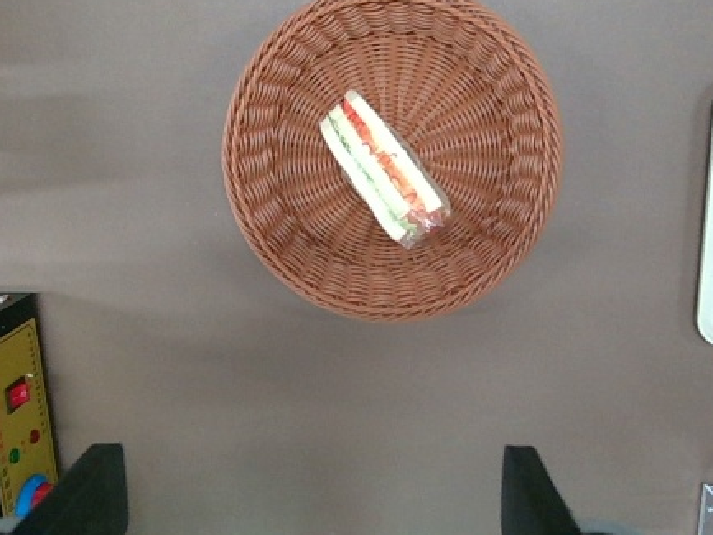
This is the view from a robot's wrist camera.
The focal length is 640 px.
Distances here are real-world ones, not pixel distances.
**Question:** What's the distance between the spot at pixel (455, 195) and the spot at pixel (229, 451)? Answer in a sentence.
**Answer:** The spot at pixel (455, 195) and the spot at pixel (229, 451) are 0.364 metres apart.

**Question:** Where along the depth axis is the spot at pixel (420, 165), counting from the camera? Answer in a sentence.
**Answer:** In this image, the depth of the spot at pixel (420, 165) is roughly 0.531 metres.

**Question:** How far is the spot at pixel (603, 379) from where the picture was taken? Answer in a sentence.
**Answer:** The spot at pixel (603, 379) has a depth from the camera of 0.651 metres.

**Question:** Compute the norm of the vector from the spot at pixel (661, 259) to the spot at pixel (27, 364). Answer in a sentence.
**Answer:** The spot at pixel (661, 259) and the spot at pixel (27, 364) are 0.631 metres apart.

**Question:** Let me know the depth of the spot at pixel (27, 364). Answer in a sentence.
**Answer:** The distance from the camera to the spot at pixel (27, 364) is 0.635 metres.

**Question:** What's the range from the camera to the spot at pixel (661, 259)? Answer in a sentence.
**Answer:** The camera is separated from the spot at pixel (661, 259) by 0.615 metres.

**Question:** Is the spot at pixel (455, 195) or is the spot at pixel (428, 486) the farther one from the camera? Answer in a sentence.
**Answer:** Out of the spot at pixel (455, 195) and the spot at pixel (428, 486), the one further from the camera is the spot at pixel (428, 486).

